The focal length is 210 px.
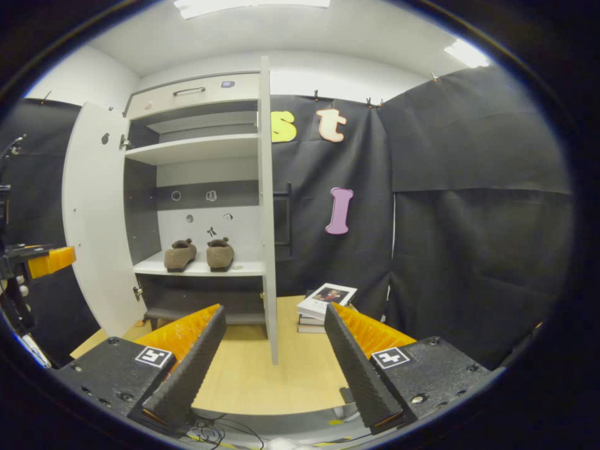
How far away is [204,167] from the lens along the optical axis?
2.517ft

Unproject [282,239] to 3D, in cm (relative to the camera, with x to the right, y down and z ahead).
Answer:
(-9.7, 9.5, 113.0)

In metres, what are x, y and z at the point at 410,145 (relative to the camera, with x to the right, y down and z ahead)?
(0.656, -0.514, 0.944)

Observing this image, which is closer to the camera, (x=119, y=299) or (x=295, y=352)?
(x=119, y=299)

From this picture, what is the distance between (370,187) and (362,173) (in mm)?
109

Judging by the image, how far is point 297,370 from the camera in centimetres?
46.1

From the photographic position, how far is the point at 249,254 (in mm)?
765

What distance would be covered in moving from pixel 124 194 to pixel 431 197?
133.9 centimetres

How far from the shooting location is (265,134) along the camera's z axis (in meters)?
0.29

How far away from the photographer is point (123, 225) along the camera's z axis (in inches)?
17.78

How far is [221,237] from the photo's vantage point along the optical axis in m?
0.82

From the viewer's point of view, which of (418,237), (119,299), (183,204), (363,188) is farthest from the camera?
(363,188)

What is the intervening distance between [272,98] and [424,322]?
5.921ft

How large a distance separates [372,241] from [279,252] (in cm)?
57.7

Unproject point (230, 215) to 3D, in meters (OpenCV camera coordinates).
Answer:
(-0.296, -0.045, 0.819)

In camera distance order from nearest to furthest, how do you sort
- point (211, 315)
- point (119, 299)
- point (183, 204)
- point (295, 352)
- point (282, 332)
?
point (211, 315) < point (119, 299) < point (295, 352) < point (282, 332) < point (183, 204)

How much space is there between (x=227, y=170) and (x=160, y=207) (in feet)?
1.20

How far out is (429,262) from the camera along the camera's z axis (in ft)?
2.99

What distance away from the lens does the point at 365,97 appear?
113.0cm

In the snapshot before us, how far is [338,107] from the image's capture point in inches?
43.18

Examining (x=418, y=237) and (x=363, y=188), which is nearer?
(x=418, y=237)

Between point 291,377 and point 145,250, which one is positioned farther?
point 145,250

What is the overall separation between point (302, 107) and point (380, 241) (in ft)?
3.57
